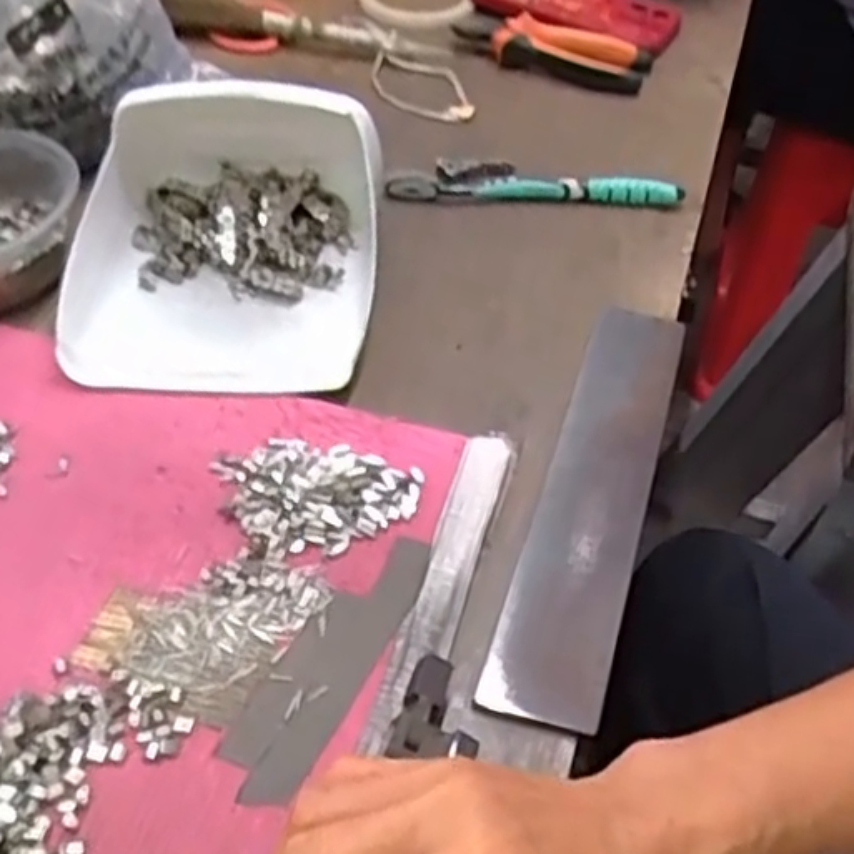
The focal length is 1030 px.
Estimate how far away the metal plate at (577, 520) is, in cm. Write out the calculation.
Endpoints: (633, 311), (531, 721)
Real size: about 20.1 cm
Apparent size = sqrt((633 - 531)^2 + (721 - 311)^2) = 422 px
Depth = focal length * real size / apparent size = 1030 * 20.1 / 422 = 49.1 cm
